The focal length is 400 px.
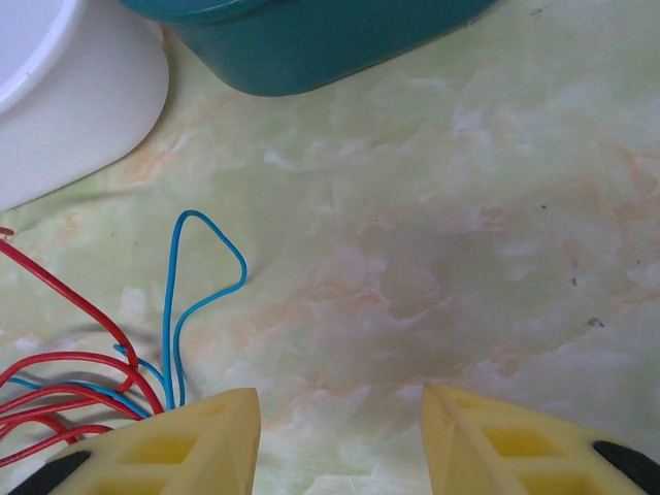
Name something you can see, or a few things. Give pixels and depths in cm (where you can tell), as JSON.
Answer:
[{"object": "teal tray", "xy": [310, 41], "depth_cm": 13.8}, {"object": "red cables", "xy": [62, 388]}, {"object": "white tray", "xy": [62, 93], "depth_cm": 13.9}]

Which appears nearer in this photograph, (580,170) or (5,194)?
(580,170)

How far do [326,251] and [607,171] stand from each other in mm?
103

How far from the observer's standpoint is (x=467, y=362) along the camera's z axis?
0.14 m

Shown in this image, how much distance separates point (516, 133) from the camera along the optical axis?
0.489ft

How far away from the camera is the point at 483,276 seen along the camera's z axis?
0.14m

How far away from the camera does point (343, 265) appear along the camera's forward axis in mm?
154

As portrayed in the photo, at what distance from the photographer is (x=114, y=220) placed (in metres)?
0.19

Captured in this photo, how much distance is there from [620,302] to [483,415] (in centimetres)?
8.5

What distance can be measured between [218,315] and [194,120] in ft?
0.31

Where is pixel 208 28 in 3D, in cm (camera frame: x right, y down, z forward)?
(-3.8, -6.8, 12.3)

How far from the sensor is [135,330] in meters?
0.17

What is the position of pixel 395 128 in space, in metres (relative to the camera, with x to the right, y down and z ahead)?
(0.025, -0.048, 0.162)

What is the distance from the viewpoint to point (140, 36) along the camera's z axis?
6.39 inches

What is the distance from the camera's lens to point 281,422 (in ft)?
0.48

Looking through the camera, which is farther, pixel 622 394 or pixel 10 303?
pixel 10 303

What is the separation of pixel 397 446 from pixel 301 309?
5.8cm
